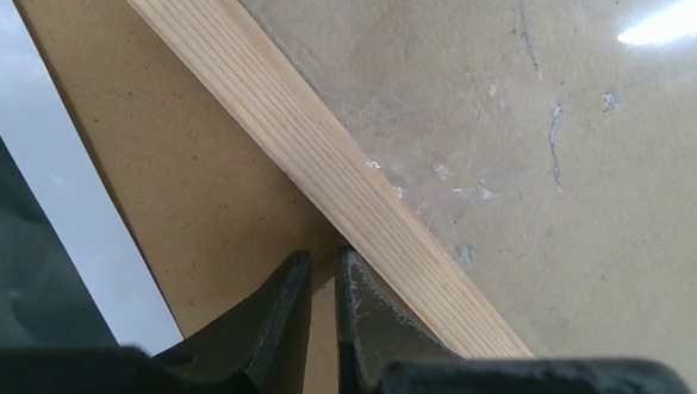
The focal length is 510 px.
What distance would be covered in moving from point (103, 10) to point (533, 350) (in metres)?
0.176

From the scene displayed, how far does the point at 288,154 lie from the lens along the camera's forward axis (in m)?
0.126

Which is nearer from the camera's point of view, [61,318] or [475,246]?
[61,318]

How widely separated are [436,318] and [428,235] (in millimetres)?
24

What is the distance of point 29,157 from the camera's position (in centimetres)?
12.5

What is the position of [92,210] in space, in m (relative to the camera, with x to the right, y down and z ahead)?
(-0.066, 0.003, 0.132)

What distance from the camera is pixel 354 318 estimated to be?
0.092m

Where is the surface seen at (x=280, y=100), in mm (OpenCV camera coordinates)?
(-16, -23, 124)

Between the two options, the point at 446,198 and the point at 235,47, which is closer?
the point at 235,47

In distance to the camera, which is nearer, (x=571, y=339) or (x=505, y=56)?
(x=505, y=56)

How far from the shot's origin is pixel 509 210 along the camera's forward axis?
0.559 ft

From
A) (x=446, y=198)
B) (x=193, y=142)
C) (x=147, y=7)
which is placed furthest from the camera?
(x=446, y=198)

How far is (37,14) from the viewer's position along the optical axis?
0.380 ft

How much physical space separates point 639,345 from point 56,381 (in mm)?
223

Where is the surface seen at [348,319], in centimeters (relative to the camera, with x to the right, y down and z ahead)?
(0.0, 2.2, 9.1)

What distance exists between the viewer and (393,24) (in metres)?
0.143

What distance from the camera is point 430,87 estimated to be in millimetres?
151

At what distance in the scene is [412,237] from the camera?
5.74 inches

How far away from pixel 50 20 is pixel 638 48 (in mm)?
173

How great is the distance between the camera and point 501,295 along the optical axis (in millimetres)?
179

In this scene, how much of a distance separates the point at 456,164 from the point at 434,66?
32 mm

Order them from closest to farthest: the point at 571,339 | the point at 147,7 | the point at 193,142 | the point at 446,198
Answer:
the point at 147,7, the point at 193,142, the point at 446,198, the point at 571,339

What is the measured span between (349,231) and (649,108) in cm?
11.8
